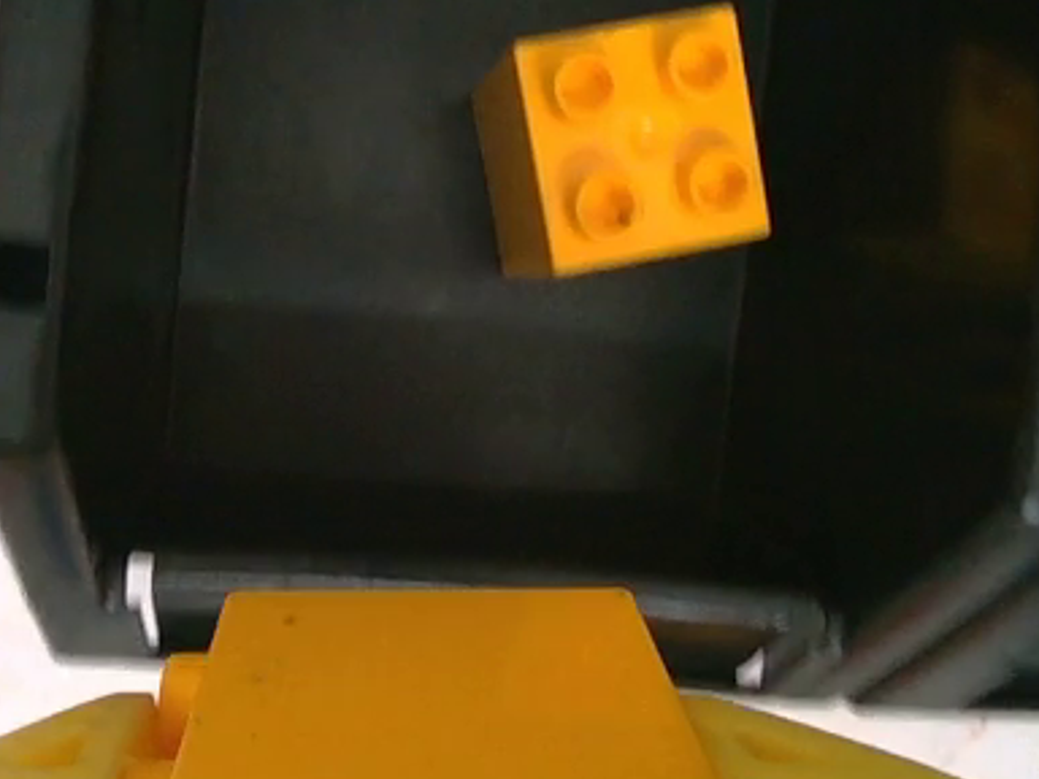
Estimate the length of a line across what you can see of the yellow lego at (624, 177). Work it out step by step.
Real span ≈ 3.2 cm
Endpoints: (599, 28), (639, 260)
Span in the image = √((639 - 599)² + (260 - 28)²) = 235 px
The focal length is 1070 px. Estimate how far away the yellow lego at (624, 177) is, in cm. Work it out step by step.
Distance from the camera = focal length × real span / span in the image = 1070 × 3.2 / 235 = 14.6 cm
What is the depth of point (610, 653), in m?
0.081
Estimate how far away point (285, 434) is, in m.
0.183
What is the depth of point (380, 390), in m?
0.184
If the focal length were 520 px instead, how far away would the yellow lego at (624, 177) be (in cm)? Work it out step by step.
Distance from the camera = focal length × real span / span in the image = 520 × 3.2 / 235 = 7.1 cm
